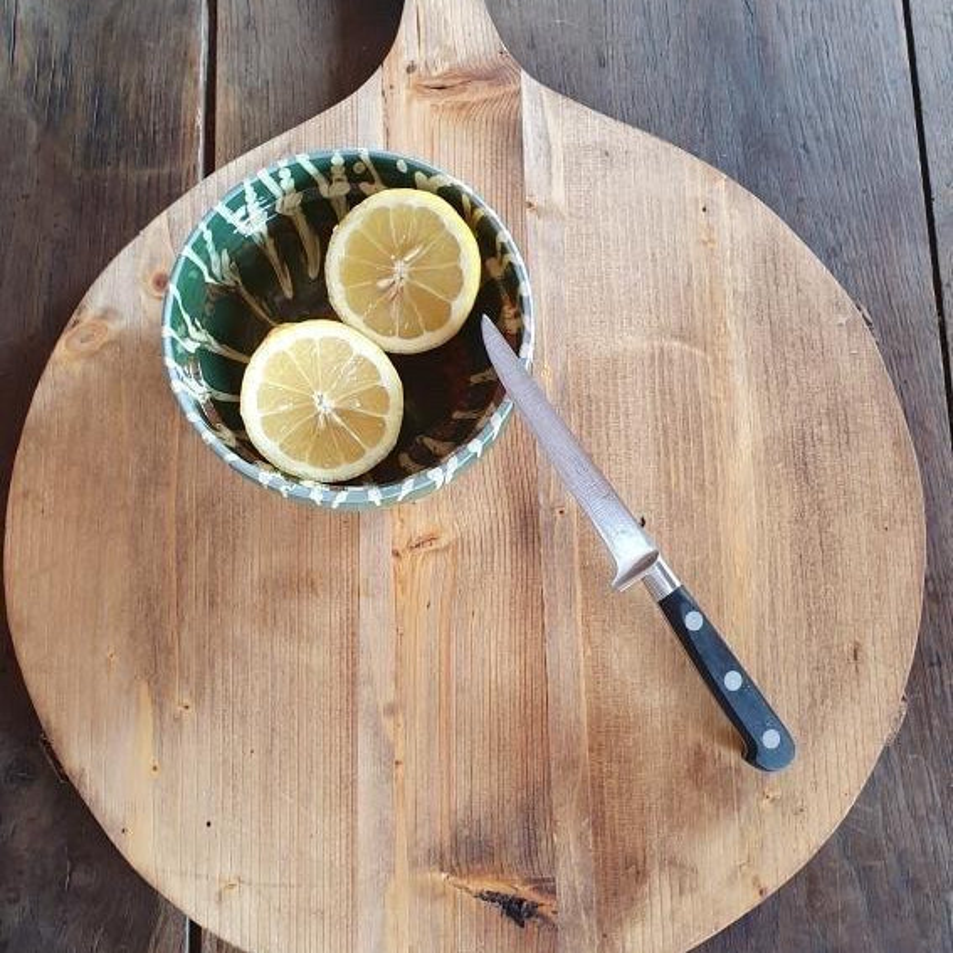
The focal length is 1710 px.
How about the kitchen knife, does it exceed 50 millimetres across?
No.
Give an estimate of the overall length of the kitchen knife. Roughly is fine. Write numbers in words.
Two hundred twenty-three millimetres.
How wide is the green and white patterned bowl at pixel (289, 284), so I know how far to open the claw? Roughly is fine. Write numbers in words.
One hundred fifty-three millimetres.
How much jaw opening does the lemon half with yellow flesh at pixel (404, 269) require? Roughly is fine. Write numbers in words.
Sixty-three millimetres.
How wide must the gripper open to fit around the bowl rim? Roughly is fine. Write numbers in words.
One hundred forty-three millimetres.
